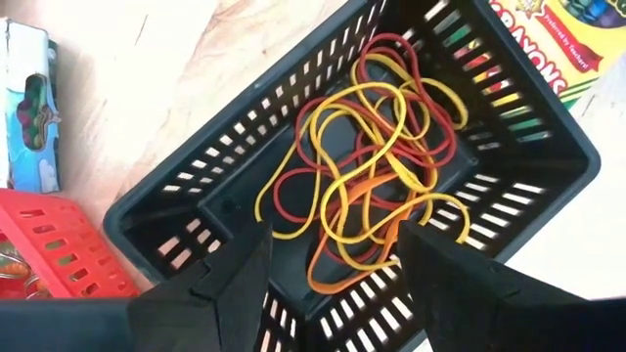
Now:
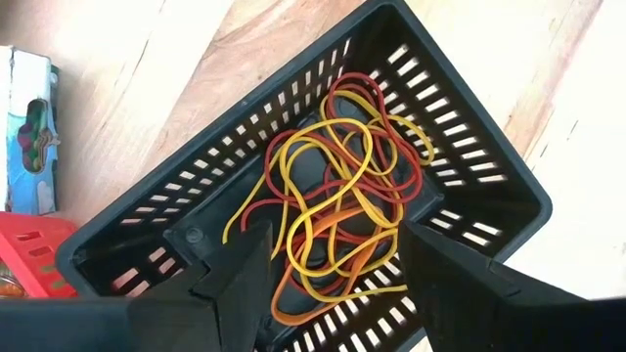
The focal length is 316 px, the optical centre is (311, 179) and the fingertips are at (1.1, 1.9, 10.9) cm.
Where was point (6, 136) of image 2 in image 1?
[5, 112]
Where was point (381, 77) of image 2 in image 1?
[416, 37]
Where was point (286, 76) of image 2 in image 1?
[310, 47]
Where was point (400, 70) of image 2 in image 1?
[437, 28]
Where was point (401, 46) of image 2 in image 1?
[440, 1]
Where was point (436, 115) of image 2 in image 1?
[475, 74]
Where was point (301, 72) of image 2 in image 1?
[326, 42]
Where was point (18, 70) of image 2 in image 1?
[14, 43]
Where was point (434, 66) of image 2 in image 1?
[478, 18]
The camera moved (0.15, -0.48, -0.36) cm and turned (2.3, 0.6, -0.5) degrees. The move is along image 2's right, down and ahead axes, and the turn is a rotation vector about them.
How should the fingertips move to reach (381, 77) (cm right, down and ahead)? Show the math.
In image 1: (416, 37)
Lens distortion: too large to triangulate
Depth ≈ 16.1 cm
Right of the camera = (x - centre x) * depth / focal length = (381 - 311) * 16.1 / 316 = 3.6 cm
Down from the camera = (y - centre y) * depth / focal length = (77 - 179) * 16.1 / 316 = -5.2 cm
Offset = (right, down, depth) - fingertips = (3.6, -5.2, 16.1) - (1.1, 1.9, 10.9) = (2.5, -7.1, 5.2) cm
Would the fingertips close on that exact spot? no
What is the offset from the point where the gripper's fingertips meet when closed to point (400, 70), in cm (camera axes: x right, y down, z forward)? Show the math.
In image 1: (437, 28)
Lens distortion: too large to triangulate
Depth ≈ 14.6 cm
Right of the camera = (x - centre x) * depth / focal length = (400 - 311) * 14.6 / 316 = 4.1 cm
Down from the camera = (y - centre y) * depth / focal length = (70 - 179) * 14.6 / 316 = -5.0 cm
Offset = (right, down, depth) - fingertips = (4.1, -5.0, 14.6) - (1.1, 1.9, 10.9) = (3.0, -6.9, 3.7) cm
Would the fingertips close on that exact spot? no
